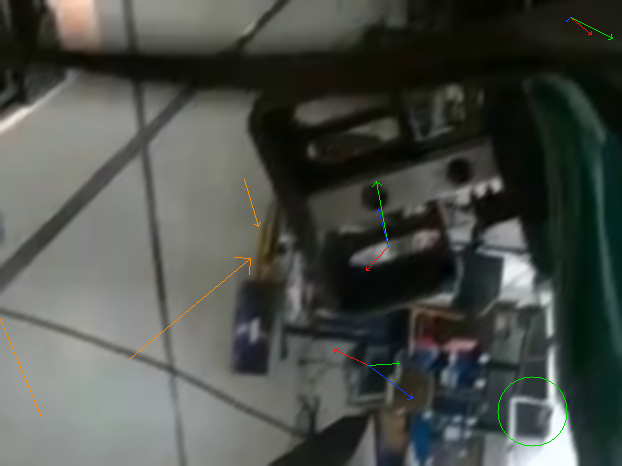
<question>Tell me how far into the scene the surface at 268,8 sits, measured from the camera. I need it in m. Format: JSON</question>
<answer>{"result_m": 4.33}</answer>
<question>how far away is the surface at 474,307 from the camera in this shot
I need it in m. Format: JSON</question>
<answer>{"result_m": 4.73}</answer>
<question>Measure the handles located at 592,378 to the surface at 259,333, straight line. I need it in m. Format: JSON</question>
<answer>{"result_m": 4.45}</answer>
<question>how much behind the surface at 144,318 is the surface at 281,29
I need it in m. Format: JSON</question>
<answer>{"result_m": 1.24}</answer>
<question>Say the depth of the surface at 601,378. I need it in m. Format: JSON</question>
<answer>{"result_m": 0.10}</answer>
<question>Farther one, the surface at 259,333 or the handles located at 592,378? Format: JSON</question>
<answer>{"result": "surface at 259,333"}</answer>
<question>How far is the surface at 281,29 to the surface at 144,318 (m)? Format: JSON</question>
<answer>{"result_m": 1.98}</answer>
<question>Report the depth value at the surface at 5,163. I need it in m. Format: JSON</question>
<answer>{"result_m": 2.27}</answer>
